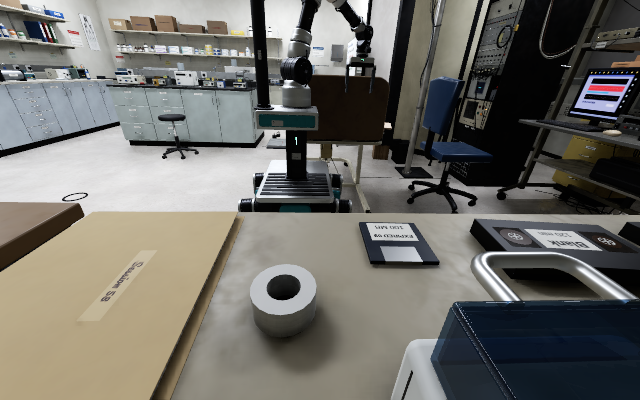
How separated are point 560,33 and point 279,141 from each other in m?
3.60

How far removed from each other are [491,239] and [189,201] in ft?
8.19

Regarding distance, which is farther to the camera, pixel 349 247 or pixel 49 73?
pixel 49 73

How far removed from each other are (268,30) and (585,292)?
6651 millimetres

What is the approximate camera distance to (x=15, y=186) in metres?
2.51

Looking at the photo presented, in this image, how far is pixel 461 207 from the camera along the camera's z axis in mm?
2427

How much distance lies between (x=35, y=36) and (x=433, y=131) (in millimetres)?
6318

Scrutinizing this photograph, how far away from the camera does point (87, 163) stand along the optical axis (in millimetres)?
3173

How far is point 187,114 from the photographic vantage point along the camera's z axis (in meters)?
3.73

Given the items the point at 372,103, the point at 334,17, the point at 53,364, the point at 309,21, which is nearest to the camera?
the point at 53,364

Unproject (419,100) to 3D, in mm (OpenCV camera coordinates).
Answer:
(1126, -1126, 2783)

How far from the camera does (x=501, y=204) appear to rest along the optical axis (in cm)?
251.6

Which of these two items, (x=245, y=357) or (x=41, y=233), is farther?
(x=41, y=233)

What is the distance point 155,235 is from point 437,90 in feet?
7.61

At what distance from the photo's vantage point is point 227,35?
17.910 ft

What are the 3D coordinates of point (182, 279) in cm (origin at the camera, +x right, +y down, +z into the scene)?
(-15.1, 8.7, 26.9)

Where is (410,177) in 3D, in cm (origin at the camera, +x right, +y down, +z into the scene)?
(113.6, -28.3, 308.7)

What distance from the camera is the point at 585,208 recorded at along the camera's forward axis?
2.39 metres

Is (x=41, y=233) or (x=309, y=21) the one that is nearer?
(x=41, y=233)

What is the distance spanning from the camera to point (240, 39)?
18.875 ft

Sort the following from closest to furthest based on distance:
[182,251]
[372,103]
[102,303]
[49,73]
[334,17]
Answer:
1. [102,303]
2. [182,251]
3. [372,103]
4. [49,73]
5. [334,17]

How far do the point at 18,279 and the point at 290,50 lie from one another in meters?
1.11

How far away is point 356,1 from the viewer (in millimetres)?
5528
